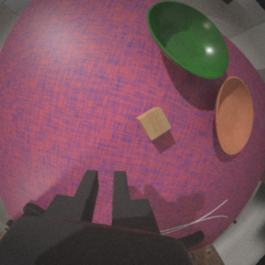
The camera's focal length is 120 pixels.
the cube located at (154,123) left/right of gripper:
Right
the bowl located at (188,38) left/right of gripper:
Right
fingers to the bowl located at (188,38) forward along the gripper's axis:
48mm
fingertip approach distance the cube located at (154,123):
27mm
